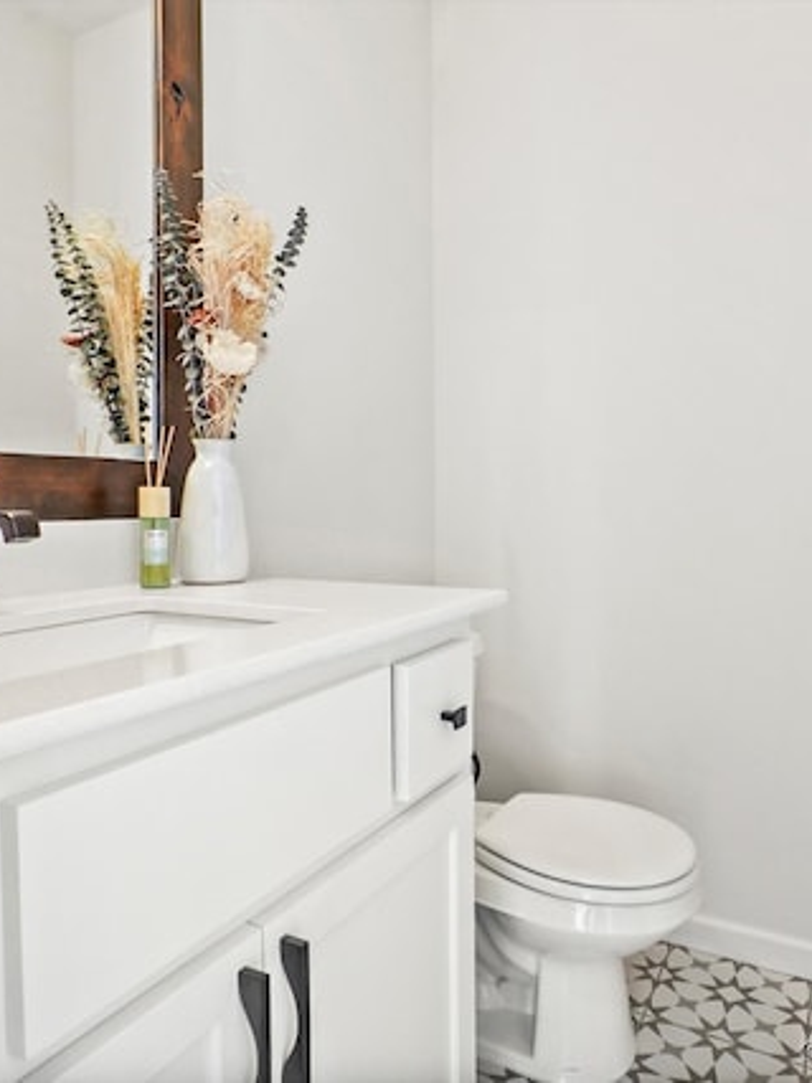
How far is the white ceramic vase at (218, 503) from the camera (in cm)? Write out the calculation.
Edge pixels: (209, 438), (215, 584)
Physical size ≈ 22.2 cm
Apparent size = sqrt((215 - 209)^2 + (584 - 438)^2) = 146 px
Focal length ≈ 770 px
Distance from the camera = focal length * physical size / apparent size = 770 * 22.2 / 146 = 117.1 cm
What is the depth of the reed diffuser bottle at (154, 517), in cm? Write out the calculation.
Edge pixels: (164, 428), (163, 589)
Physical size ≈ 23.5 cm
Apparent size = sqrt((164 - 163)^2 + (589 - 428)^2) = 161 px
Distance from the camera = focal length * physical size / apparent size = 770 * 23.5 / 161 = 112.4 cm
